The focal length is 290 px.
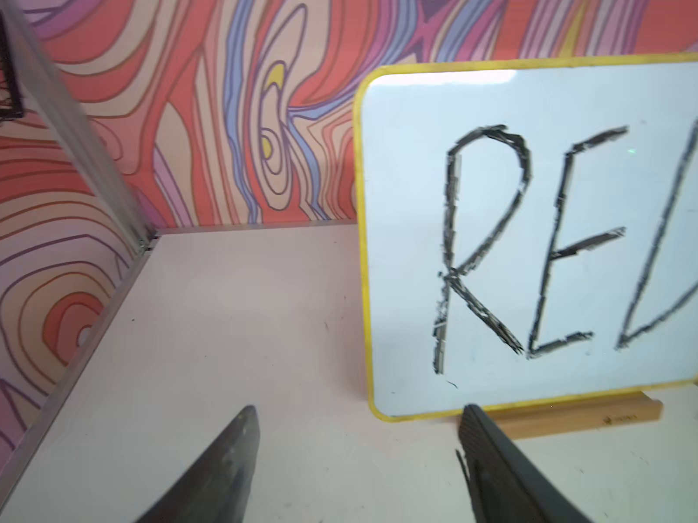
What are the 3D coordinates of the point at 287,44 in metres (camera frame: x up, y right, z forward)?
(0.282, -0.084, 0.404)

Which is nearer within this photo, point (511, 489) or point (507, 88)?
point (511, 489)

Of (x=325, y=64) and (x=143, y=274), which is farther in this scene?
(x=143, y=274)

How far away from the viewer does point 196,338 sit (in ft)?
1.326

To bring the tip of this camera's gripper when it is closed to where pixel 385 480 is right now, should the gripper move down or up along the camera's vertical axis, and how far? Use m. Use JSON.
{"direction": "down", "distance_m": 0.154}

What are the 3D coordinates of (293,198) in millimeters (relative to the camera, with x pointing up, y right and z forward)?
(112, -103, 551)

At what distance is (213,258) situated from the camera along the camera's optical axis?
50.6 centimetres

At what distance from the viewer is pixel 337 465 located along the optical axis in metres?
0.303

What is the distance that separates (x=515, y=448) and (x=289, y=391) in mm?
317

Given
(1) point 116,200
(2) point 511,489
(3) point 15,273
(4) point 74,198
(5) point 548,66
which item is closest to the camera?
(2) point 511,489

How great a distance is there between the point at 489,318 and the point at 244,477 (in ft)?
0.738

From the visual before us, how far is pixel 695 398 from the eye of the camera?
0.328 metres

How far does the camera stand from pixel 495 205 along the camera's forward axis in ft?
0.722

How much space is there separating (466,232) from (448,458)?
22.6 centimetres

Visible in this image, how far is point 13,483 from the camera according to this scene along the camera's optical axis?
0.308m

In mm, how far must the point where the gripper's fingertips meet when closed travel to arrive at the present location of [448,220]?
165

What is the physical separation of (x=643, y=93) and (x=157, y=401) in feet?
1.737

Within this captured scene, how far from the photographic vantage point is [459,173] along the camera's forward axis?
21.1 cm

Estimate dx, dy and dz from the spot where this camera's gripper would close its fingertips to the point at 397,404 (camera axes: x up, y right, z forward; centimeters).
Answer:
(-7.5, 4.2, 17.7)

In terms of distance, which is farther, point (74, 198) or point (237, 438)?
point (74, 198)

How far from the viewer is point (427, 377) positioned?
0.266 meters

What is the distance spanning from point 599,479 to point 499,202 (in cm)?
28.6

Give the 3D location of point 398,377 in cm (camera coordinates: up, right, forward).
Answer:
(-9.7, 4.5, 26.4)

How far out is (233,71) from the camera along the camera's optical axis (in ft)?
1.384

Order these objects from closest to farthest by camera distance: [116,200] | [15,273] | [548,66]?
[548,66] → [15,273] → [116,200]

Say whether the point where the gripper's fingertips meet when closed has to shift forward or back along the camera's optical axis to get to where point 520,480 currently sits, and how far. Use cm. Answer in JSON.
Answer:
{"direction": "back", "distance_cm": 3.2}

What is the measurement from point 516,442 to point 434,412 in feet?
0.370
